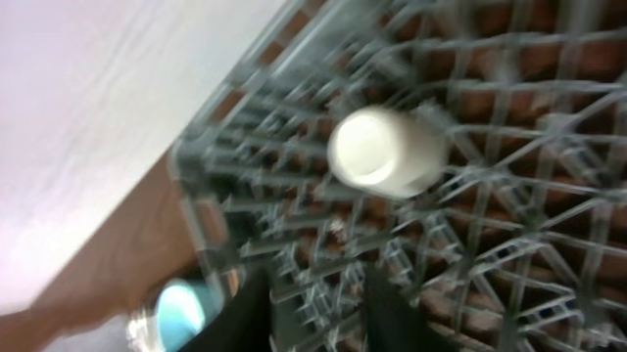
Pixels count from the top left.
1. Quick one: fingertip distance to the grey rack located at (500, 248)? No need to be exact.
Approx. 225 mm.
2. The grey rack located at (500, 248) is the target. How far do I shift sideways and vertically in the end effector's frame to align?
Right: 153 mm and down: 90 mm.
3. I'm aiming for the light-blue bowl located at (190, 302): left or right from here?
Left.
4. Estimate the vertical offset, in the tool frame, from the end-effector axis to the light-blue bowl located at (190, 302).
Down: 298 mm.
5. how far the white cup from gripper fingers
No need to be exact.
Approx. 142 mm.
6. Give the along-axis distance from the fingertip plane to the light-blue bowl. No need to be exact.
Approx. 276 mm.
